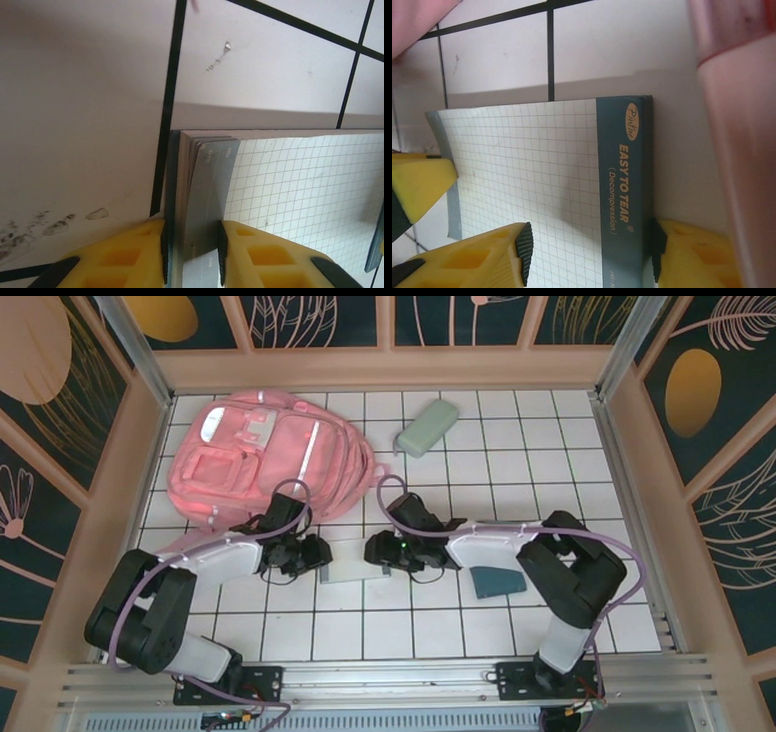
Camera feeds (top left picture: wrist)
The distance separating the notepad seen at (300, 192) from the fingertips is 5.7 centimeters.
